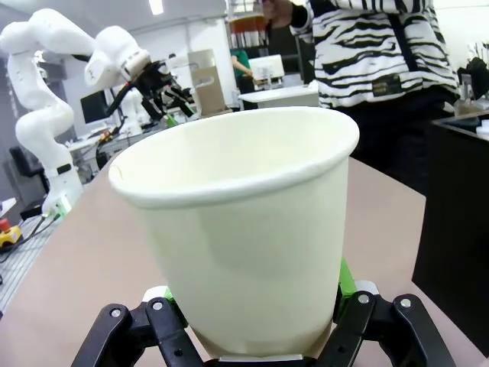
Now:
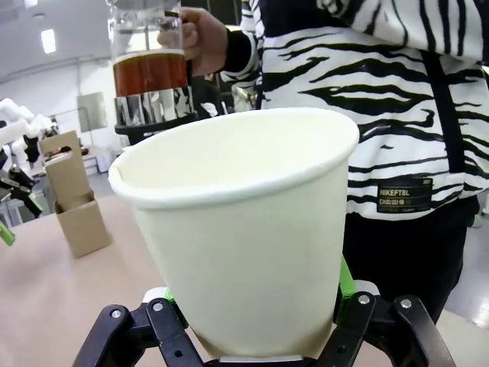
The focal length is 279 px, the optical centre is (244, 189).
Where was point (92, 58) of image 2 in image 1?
[200, 18]
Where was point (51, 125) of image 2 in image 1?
[171, 75]
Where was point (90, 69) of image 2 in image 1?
[199, 28]
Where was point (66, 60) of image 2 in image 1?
[175, 19]
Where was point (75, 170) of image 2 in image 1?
[215, 92]
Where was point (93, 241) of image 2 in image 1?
hidden
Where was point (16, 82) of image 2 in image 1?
hidden
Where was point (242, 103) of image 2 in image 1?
hidden
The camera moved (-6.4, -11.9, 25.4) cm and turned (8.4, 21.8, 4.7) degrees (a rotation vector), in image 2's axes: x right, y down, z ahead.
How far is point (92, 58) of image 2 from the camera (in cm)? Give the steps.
Same point in image 1: (200, 18)
Lens distortion: too large to triangulate
Depth ≈ 502.1 cm
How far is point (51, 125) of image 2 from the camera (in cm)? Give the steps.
Same point in image 1: (171, 75)
Lens distortion: too large to triangulate
Depth ≈ 182.9 cm
